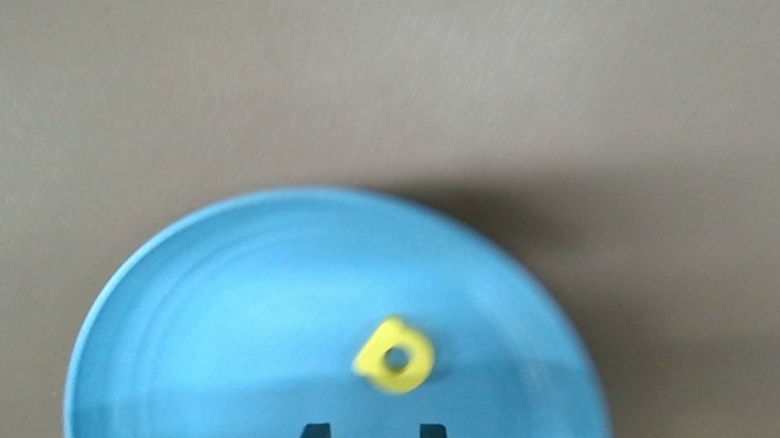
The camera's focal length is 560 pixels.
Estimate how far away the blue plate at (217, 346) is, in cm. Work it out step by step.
Actual span ≈ 17.8 cm
Edge pixels: (72, 360), (582, 348)
Apparent span = √((582 - 72)² + (360 - 348)²) = 510 px
Depth = focal length · actual span / apparent span = 560 · 17.8 / 510 = 19.5 cm
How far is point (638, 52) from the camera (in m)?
0.179
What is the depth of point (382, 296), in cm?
19.6
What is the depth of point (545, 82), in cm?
18.4
